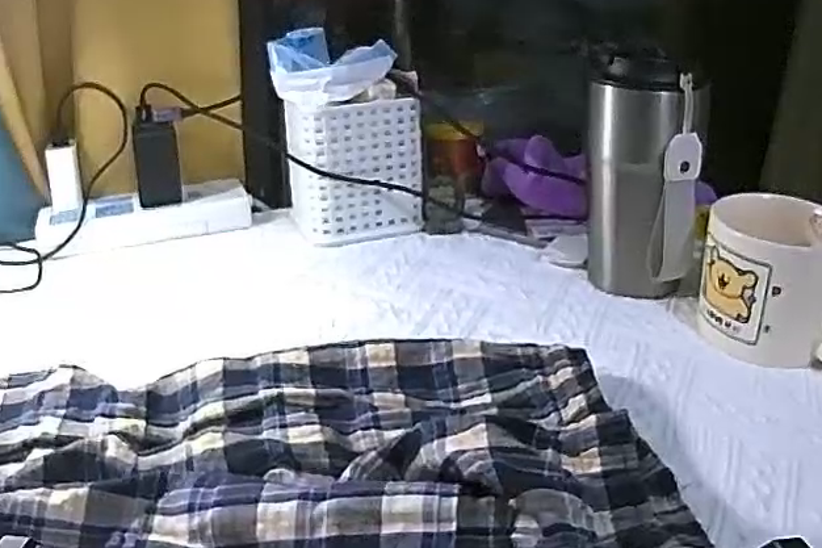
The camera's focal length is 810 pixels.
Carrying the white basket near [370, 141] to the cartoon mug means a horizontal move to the right in the frame.
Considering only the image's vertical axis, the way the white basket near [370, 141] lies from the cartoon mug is up.
